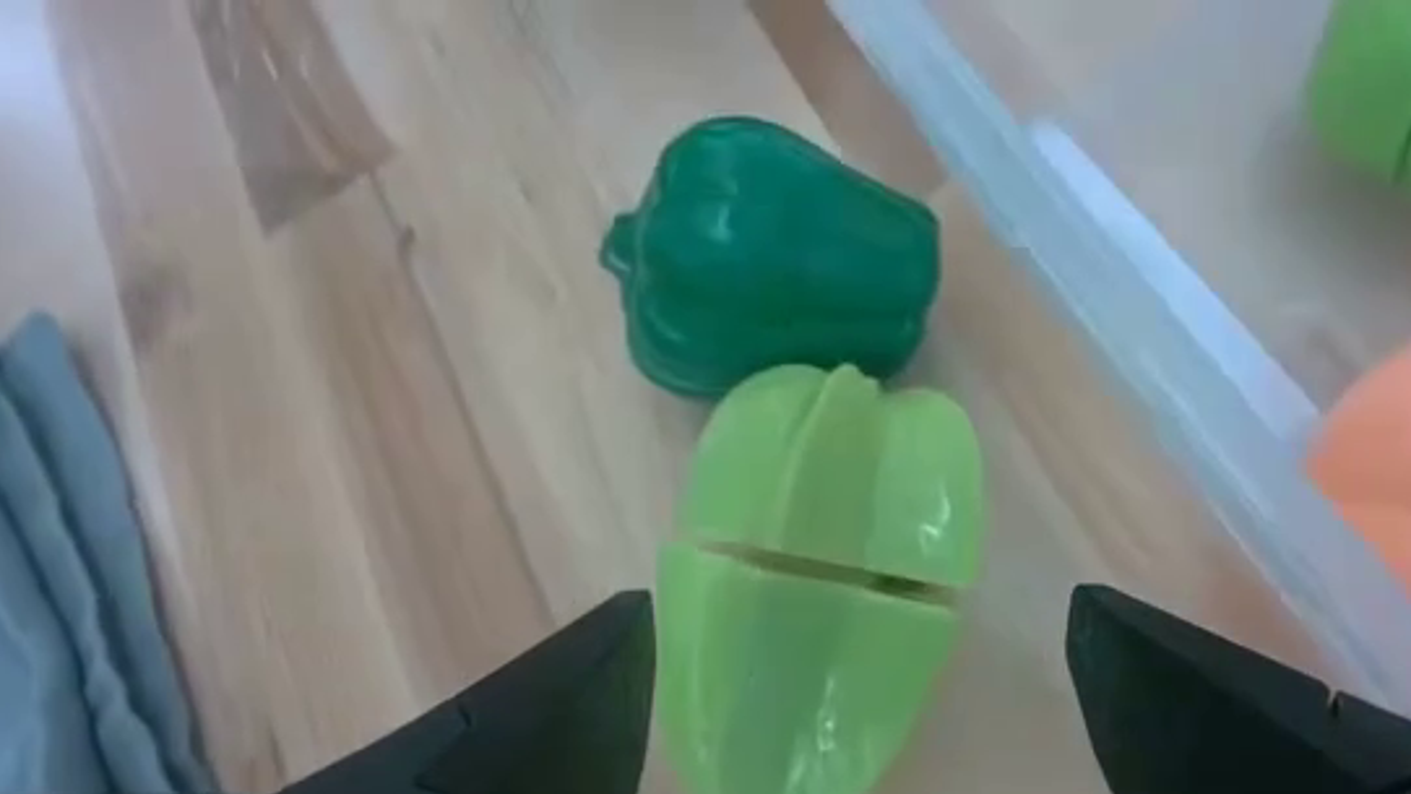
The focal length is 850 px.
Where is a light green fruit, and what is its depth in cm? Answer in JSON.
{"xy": [829, 524], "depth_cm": 12.0}
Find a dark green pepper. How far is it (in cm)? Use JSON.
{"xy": [771, 256], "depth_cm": 13.1}
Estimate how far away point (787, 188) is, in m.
0.13
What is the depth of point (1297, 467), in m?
0.14
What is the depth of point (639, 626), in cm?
9.4
